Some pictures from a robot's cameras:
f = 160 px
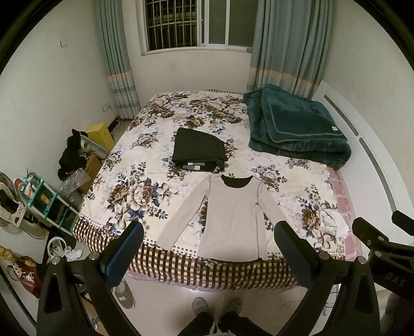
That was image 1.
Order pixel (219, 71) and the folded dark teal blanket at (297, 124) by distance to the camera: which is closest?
I'd say the folded dark teal blanket at (297, 124).

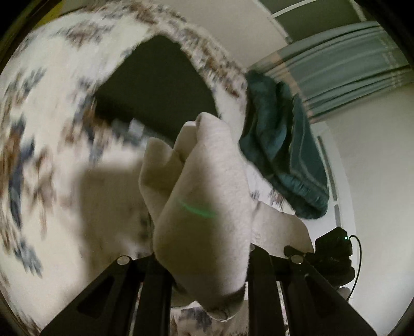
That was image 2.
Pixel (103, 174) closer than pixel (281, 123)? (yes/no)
Yes.

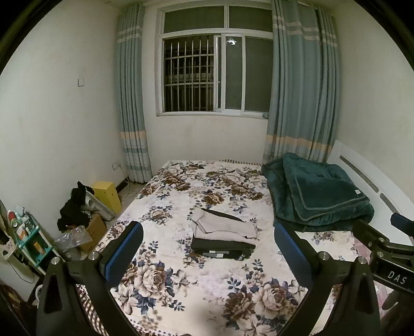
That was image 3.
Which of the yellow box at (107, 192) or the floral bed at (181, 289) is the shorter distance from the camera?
It's the floral bed.

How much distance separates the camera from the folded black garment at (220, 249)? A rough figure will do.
Estimated at 68 cm.

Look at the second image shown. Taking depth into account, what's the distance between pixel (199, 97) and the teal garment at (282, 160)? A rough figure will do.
That's roughly 43 cm.

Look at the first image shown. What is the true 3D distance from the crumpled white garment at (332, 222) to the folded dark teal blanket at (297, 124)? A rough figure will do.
Roughly 65 cm in a straight line.

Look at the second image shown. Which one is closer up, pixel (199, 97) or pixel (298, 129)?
pixel (199, 97)

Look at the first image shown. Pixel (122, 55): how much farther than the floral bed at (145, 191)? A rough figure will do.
Roughly 53 cm farther from the camera.

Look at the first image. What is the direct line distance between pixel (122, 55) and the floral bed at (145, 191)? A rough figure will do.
Just about 186 cm.

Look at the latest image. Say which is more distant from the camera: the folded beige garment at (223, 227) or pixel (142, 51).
Looks like pixel (142, 51).

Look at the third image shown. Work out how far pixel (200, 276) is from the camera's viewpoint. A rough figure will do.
Roughly 63 cm.

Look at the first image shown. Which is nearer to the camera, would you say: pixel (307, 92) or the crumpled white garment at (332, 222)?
Going with the crumpled white garment at (332, 222).

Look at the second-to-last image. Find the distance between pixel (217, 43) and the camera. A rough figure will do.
It's about 84 cm away.

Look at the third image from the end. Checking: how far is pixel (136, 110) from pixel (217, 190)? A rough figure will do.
About 193 cm.

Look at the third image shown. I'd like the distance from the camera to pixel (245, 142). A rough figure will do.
Roughly 178 cm from the viewpoint.

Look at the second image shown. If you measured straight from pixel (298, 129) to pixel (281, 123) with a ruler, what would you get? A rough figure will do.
Looks like 7 cm.

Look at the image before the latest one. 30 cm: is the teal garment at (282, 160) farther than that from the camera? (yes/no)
Yes.

